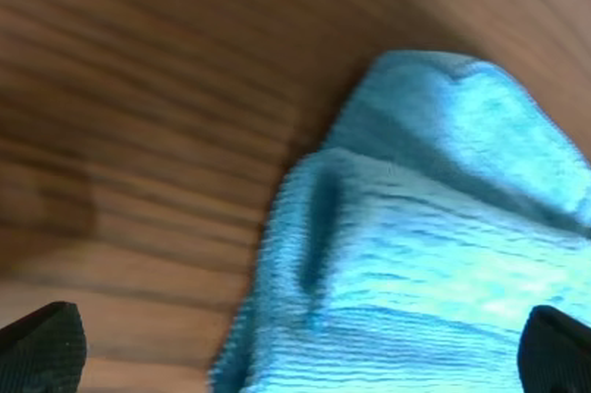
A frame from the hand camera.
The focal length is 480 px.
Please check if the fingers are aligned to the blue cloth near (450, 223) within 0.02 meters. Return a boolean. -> False
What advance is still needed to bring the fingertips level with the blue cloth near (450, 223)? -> It's 2.5 inches.
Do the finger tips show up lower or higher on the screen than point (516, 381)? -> In the photo, the finger tips appear higher than point (516, 381).
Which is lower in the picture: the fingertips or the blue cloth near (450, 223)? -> In the picture, the fingertips appear lower than the blue cloth near (450, 223).
